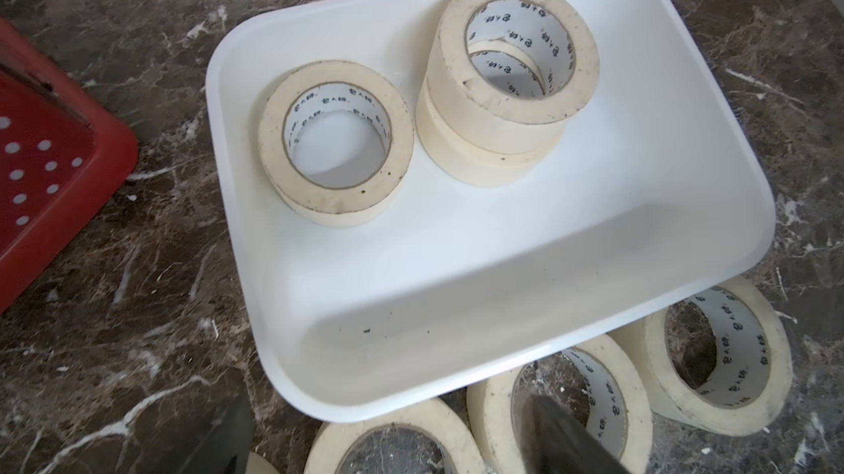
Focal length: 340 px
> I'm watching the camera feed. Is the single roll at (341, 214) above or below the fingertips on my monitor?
The single roll at (341, 214) appears above the fingertips in the picture.
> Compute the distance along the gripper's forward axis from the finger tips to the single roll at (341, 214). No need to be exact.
Approximately 15 cm.
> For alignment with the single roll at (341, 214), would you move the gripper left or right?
Pretty sure it's left.
